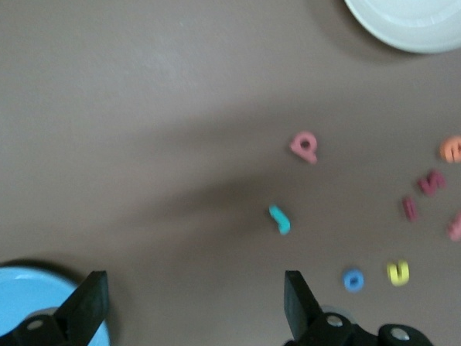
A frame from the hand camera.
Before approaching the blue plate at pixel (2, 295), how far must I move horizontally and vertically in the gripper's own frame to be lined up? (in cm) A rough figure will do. left: 24 cm / down: 11 cm
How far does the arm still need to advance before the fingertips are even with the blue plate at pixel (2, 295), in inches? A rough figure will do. around 7 in
